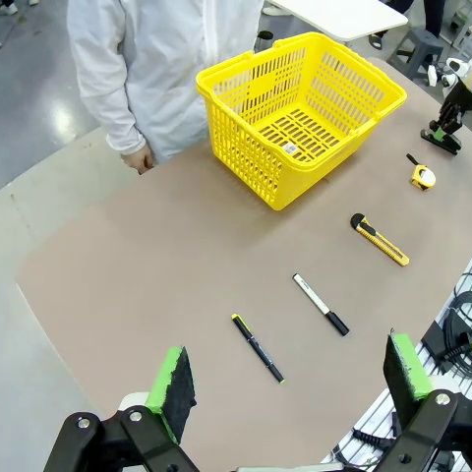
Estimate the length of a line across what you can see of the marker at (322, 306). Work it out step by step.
Physical span ≈ 13.7 cm
Edges: (294, 274), (346, 333)
Span in the image = √((346 - 294)² + (333 - 274)²) = 79 px
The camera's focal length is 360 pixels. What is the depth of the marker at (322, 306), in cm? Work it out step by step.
Distance = focal length × physical span / span in the image = 360 × 13.7 / 79 = 62.4 cm
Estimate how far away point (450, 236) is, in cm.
73.2
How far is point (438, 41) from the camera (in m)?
2.441
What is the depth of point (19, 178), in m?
1.592
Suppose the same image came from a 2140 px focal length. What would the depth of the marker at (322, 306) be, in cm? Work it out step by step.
Distance = focal length × physical span / span in the image = 2140 × 13.7 / 79 = 371.1 cm
